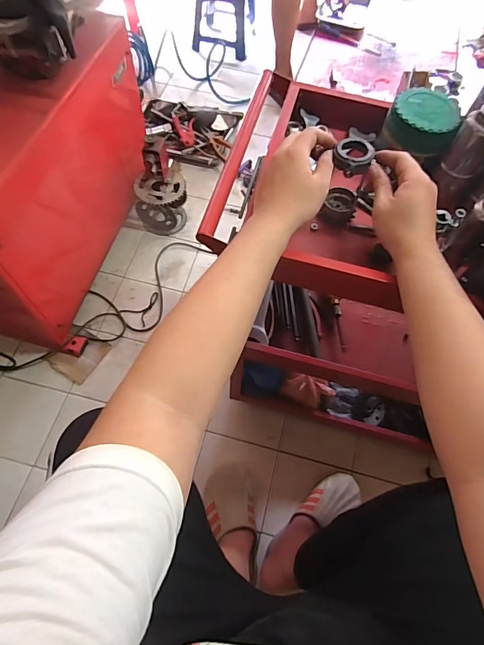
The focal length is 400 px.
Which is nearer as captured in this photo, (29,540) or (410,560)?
(29,540)

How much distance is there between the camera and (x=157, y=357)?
13.59 inches

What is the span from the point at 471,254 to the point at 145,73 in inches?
69.78

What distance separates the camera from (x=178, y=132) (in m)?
1.552

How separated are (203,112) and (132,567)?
1.684 m

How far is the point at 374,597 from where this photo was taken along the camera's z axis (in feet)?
1.968

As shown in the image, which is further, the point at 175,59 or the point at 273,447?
the point at 175,59

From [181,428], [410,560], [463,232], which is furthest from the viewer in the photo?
[410,560]

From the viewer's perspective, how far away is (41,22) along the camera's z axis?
2.436 ft

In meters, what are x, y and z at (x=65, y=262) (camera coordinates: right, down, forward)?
(-0.619, -0.212, 1.404)

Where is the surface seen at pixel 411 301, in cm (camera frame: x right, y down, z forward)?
(18.7, -2.3, 44.3)

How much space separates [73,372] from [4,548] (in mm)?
993

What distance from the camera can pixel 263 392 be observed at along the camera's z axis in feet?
3.336

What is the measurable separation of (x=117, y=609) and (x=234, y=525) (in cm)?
75.9

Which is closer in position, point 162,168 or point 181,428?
point 181,428

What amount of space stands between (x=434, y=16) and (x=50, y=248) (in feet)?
6.575

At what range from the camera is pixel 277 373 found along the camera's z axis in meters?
0.992

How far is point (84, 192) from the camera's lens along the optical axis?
1.359 metres

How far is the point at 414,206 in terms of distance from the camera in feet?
1.513

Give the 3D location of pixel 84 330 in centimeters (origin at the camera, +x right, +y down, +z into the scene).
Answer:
(-47.9, 2.3, 121.9)

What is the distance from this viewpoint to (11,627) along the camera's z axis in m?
0.188

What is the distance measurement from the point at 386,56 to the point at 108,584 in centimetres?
209.4

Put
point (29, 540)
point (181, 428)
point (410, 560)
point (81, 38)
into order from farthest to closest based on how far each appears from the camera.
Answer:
point (81, 38)
point (410, 560)
point (181, 428)
point (29, 540)
